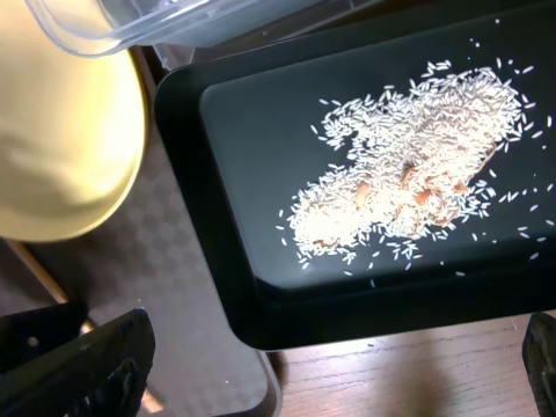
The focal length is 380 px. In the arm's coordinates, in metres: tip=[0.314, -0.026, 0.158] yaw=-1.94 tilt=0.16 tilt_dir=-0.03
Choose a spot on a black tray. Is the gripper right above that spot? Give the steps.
Black tray: at (238, 108)
Spot straight below the gripper: (348, 191)
Error right in the picture ≈ -0.072 m
Error up in the picture ≈ 0.054 m
Picture right, in the arm's axes = (cos(yaw), sin(yaw)) = (cos(-1.94), sin(-1.94)) = (-0.361, -0.933)
Picture up, in the arm's axes = (-sin(yaw), cos(yaw)) = (0.933, -0.361)
Move = error right · picture right + error up · picture up = -0.072 · (-0.361, -0.933) + 0.054 · (0.933, -0.361) = (0.076, 0.048) m
Target = tip + move = (0.314, -0.026) + (0.076, 0.048) = (0.390, 0.022) m
Distance to move = √(0.076² + 0.048²) = 0.090 m
Lined up (within 0.02 m)? 0.090 ≥ 0.02, so no
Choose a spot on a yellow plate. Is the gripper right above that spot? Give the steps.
Yellow plate: at (57, 109)
Spot straight below the gripper: (348, 191)
Error right in the picture ≈ -0.197 m
Error up in the picture ≈ 0.052 m
Picture right, in the arm's axes = (cos(yaw), sin(yaw)) = (cos(-1.94), sin(-1.94)) = (-0.361, -0.933)
Picture up, in the arm's axes = (-sin(yaw), cos(yaw)) = (0.933, -0.361)
Move = error right · picture right + error up · picture up = -0.197 · (-0.361, -0.933) + 0.052 · (0.933, -0.361) = (0.120, 0.165) m
Target = tip + move = (0.314, -0.026) + (0.120, 0.165) = (0.434, 0.139) m
Distance to move = √(0.120² + 0.165²) = 0.204 m
Lined up (within 0.02 m)? 0.204 ≥ 0.02, so no
